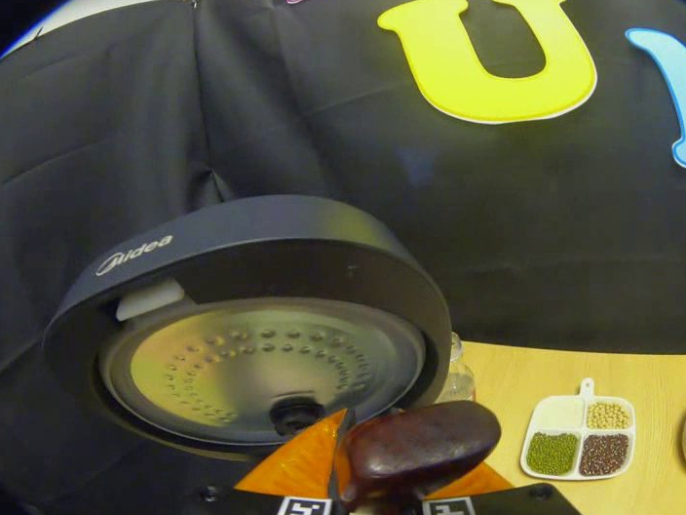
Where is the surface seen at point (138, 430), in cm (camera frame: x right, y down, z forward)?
(-14.3, 12.5, 14.5)

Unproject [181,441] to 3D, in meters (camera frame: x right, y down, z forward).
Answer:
(-0.129, 0.152, 0.174)

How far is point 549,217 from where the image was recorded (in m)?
0.414

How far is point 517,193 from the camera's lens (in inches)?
16.99

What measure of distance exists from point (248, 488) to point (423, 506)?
5.4cm

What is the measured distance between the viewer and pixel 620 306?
0.375 meters

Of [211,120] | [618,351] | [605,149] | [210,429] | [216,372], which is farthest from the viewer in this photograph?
[211,120]

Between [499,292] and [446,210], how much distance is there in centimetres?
19.4

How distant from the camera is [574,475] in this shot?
195 millimetres

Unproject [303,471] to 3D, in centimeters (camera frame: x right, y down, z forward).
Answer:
(-1.6, 8.0, 8.1)

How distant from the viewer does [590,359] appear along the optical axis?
382mm

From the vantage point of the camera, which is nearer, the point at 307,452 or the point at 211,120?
the point at 307,452

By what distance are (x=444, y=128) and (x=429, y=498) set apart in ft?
1.761

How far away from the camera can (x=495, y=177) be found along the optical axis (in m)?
0.445

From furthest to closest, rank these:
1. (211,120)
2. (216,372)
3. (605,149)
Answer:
(211,120), (605,149), (216,372)

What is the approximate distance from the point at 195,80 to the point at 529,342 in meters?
1.064

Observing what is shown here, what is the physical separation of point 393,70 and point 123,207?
81.5cm

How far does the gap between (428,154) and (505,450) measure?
0.533 meters

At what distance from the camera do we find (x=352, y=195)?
59.5 centimetres

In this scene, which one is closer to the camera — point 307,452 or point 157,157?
point 307,452

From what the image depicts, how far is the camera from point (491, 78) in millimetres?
358

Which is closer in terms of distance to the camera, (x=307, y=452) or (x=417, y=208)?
(x=307, y=452)

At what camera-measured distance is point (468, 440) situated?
0.178 feet
